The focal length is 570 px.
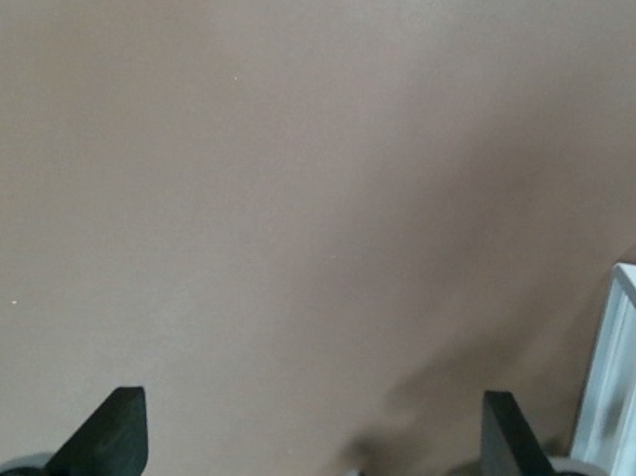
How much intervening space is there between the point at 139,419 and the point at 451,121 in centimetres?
33.7

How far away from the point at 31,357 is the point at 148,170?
0.823ft

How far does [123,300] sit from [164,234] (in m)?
0.085

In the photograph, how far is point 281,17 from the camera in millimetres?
421

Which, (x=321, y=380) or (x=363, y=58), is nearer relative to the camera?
(x=363, y=58)

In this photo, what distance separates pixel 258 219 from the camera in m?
0.489

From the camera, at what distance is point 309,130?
45.1 cm

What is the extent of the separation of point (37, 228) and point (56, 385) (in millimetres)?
172

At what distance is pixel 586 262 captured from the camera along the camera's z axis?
44.3 cm

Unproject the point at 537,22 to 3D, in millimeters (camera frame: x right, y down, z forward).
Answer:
(155, -152, 385)

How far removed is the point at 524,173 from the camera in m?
0.427

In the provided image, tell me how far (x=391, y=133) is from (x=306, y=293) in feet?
0.526

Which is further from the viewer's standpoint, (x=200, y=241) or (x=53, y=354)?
(x=53, y=354)

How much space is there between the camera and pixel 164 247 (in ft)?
1.705

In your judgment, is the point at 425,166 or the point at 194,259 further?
the point at 194,259

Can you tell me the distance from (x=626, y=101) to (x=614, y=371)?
208 mm

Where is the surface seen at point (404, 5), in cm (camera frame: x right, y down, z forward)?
(6.2, -16.8, 39.9)

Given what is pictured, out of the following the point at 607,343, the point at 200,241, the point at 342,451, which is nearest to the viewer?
the point at 607,343

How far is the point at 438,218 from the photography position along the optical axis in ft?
1.493

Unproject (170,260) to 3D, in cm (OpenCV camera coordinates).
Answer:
(-13.1, 2.0, 52.4)

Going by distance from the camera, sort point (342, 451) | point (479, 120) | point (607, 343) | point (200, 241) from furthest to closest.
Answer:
point (342, 451) → point (200, 241) → point (607, 343) → point (479, 120)

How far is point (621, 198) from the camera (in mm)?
418

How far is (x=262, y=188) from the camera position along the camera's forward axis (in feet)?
1.568
